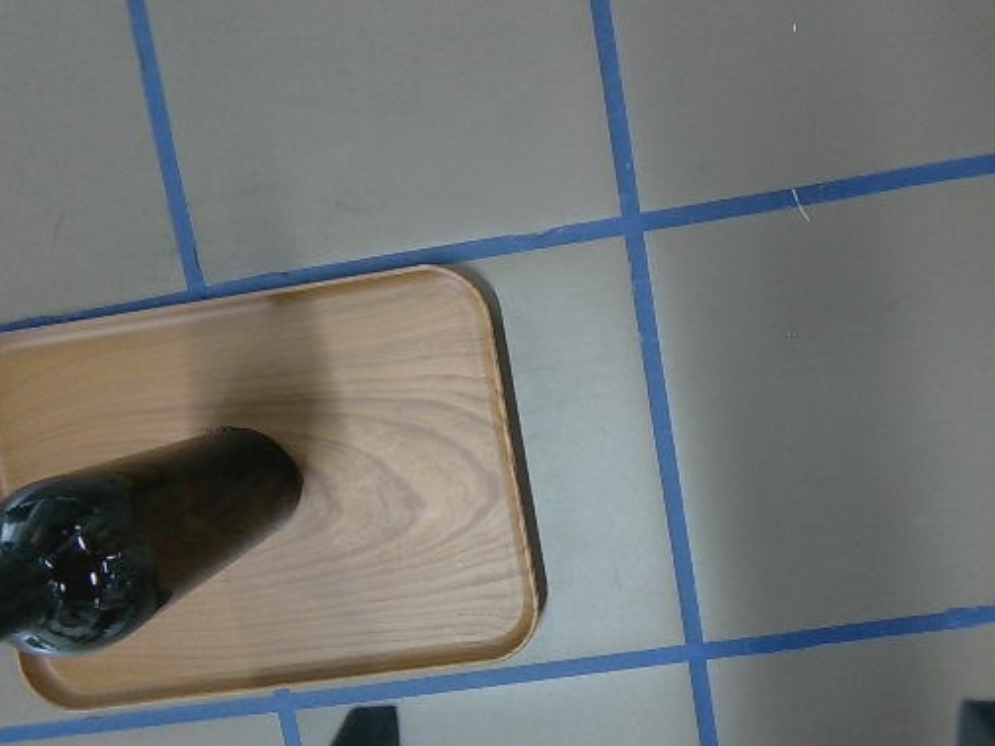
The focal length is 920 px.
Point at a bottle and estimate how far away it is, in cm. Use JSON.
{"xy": [123, 553], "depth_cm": 35.7}
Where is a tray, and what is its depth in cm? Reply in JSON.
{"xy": [399, 415], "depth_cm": 50.5}
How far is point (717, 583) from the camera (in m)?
0.508
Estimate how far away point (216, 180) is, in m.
0.496
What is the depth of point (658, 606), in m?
0.512
